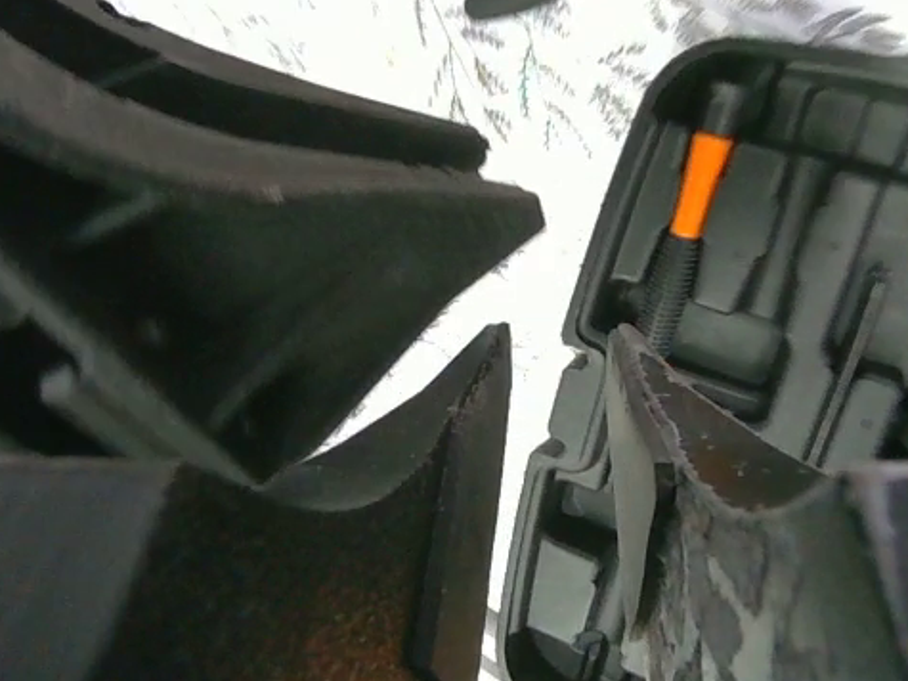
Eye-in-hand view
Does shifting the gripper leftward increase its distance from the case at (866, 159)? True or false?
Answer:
true
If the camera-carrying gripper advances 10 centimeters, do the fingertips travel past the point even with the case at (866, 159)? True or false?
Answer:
true
